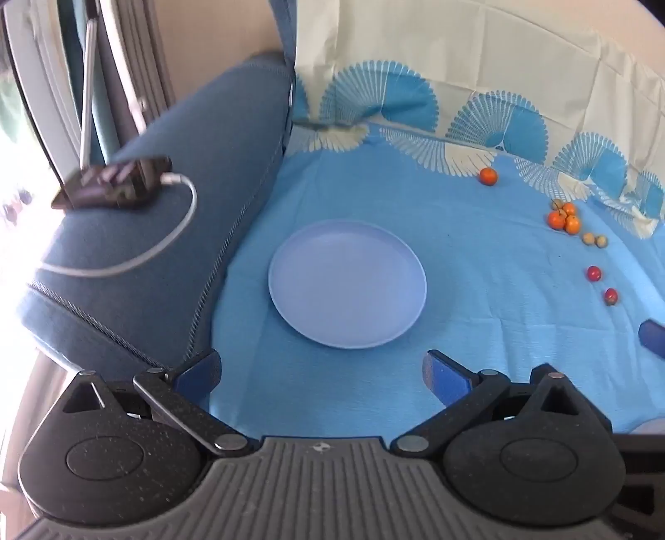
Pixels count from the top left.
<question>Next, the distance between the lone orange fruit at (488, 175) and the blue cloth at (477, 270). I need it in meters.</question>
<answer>Roughly 0.246 m.</answer>
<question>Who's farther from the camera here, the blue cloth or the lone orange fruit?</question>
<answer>The lone orange fruit.</answer>
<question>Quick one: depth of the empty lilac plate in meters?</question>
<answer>Roughly 0.398 m.</answer>
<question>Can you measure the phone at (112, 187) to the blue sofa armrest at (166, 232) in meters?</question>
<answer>Roughly 0.093 m.</answer>
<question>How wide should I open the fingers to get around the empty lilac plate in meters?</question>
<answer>Roughly 0.200 m.</answer>
